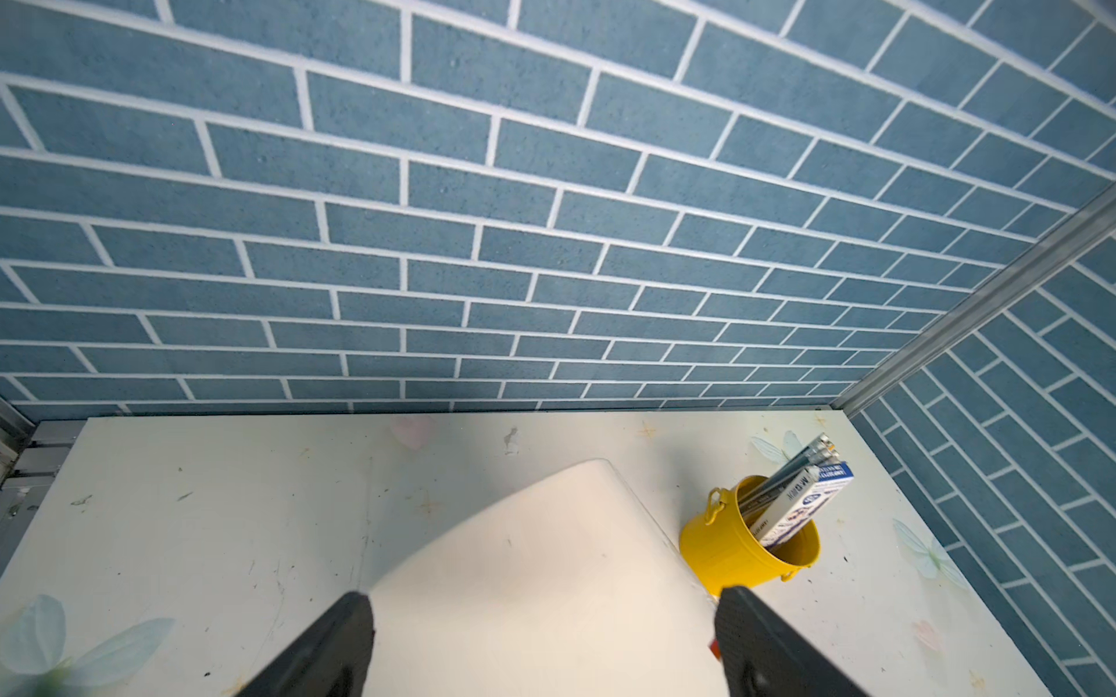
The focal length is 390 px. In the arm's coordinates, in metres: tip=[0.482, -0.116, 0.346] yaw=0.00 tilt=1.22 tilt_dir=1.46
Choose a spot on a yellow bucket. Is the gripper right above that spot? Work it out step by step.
Yellow bucket: pixel (726, 557)
Going straight down, the gripper lands at: (481, 660)
Offset right in the picture ≈ 0.282 m
Offset up in the picture ≈ 0.118 m
Picture right, in the arm's axes = (cos(yaw), sin(yaw)) = (cos(0.00), sin(0.00)) = (1.000, 0.000)
Picture up, in the arm's axes = (-sin(yaw), cos(yaw)) = (0.000, 1.000)
Move = offset right · picture right + offset up · picture up = 0.282 · (1.000, 0.000) + 0.118 · (0.000, 1.000) = (0.282, 0.118) m
Goal = tip + move = (0.482, -0.116) + (0.282, 0.118) = (0.764, 0.002) m
Length of the move = √(0.282² + 0.118²) = 0.306 m
Lined up (within 0.02 m)? 0.306 ≥ 0.02, so no
